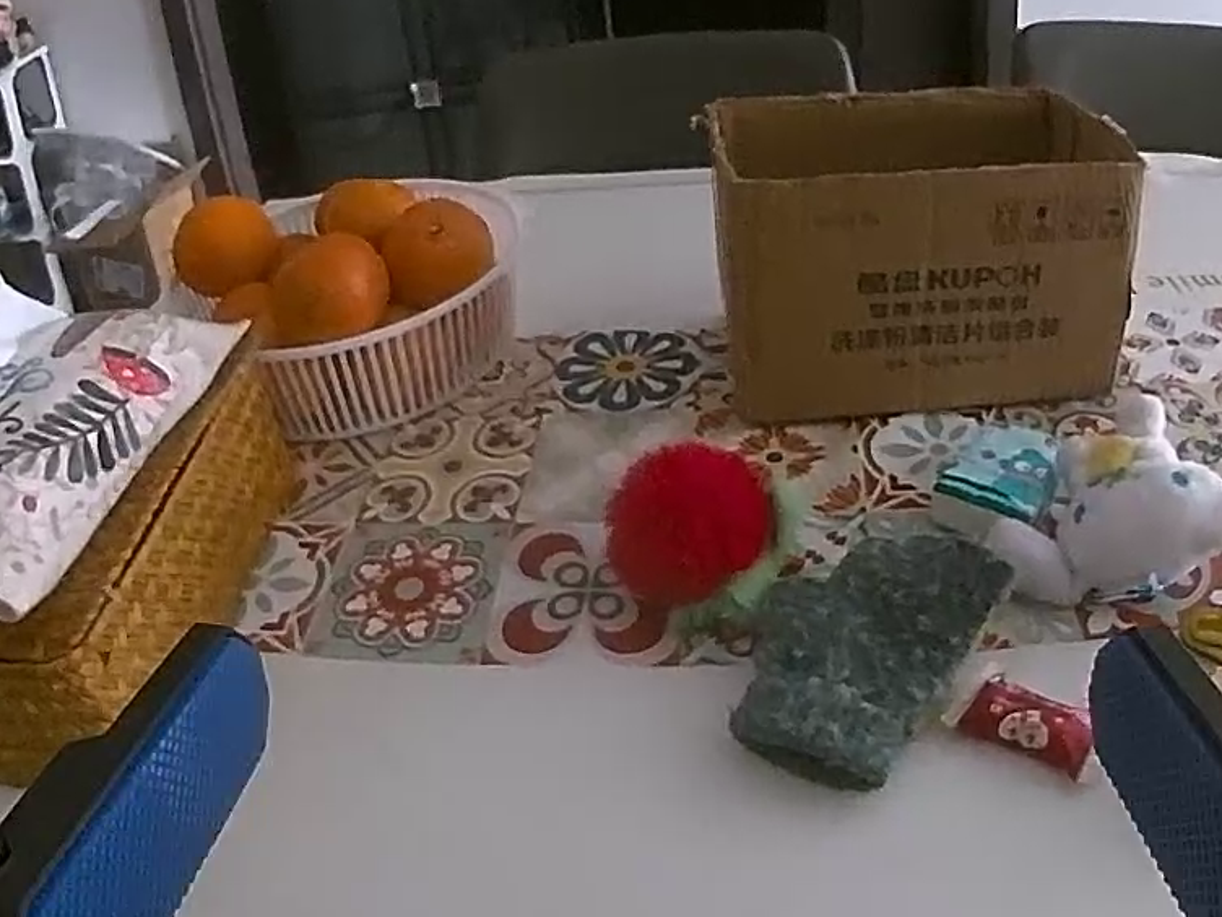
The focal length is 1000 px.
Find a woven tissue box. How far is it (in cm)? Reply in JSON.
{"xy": [90, 576], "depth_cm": 37.3}
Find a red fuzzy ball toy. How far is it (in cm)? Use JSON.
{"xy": [689, 522], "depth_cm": 43.5}
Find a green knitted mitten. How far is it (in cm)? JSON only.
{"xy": [860, 656], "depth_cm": 40.2}
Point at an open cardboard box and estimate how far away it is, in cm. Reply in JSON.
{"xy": [927, 259], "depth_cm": 52.3}
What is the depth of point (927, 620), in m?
0.407
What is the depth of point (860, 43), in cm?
193.0
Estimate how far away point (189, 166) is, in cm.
181.9
